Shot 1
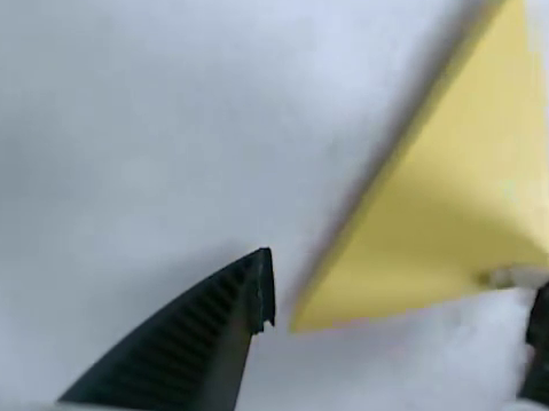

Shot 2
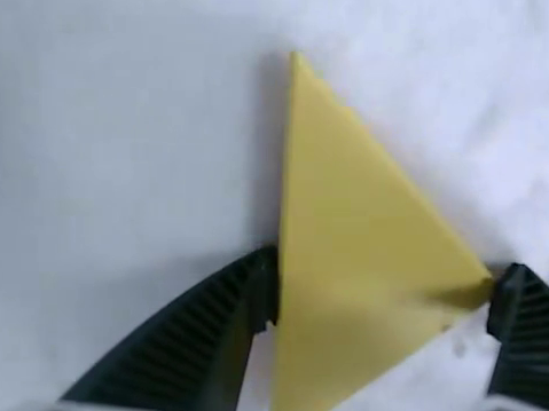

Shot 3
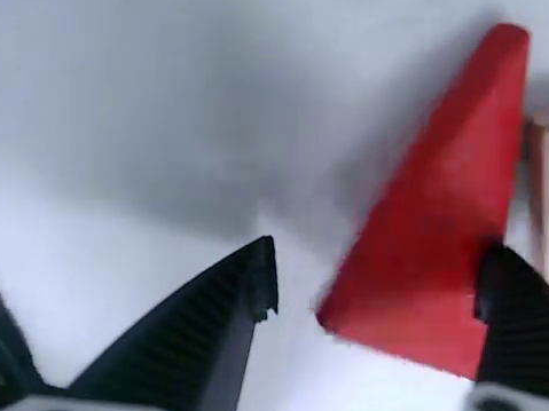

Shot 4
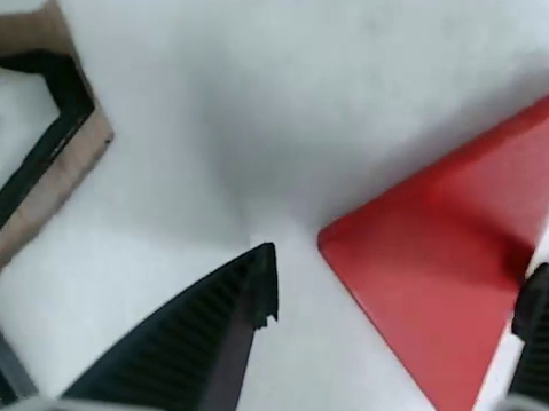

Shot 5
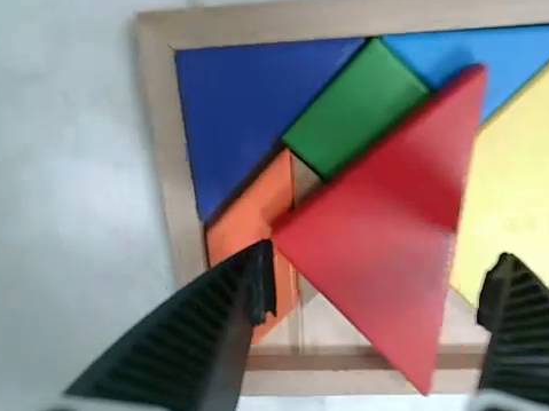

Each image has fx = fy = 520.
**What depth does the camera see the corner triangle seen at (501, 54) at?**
12.4 cm

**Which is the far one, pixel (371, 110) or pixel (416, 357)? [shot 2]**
pixel (416, 357)

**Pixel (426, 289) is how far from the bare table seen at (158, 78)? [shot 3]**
7.7 cm

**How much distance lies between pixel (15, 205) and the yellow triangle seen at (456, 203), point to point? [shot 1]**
10.7 cm

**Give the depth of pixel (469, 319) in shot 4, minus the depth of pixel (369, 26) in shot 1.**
2.7 cm

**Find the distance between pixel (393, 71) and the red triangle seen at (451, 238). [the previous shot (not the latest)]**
4.2 cm

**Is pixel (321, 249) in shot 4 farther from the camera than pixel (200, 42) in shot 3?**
yes

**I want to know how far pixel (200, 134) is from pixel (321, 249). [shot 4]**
4.0 cm

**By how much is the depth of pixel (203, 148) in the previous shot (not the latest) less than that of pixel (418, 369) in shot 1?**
2.8 cm

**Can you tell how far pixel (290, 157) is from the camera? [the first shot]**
11.9 cm

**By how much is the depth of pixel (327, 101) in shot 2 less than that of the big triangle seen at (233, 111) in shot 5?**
3.0 cm

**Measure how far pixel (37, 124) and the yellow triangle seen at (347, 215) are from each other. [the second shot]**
7.2 cm

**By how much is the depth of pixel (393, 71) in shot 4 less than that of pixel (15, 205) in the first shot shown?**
2.7 cm

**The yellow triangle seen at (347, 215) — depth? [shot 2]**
11.2 cm

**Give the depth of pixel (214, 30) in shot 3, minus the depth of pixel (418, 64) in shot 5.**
-2.8 cm

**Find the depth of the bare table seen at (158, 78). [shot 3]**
10.5 cm

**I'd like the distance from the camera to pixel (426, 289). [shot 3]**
12.2 cm

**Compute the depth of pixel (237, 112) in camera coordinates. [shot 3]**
10.8 cm

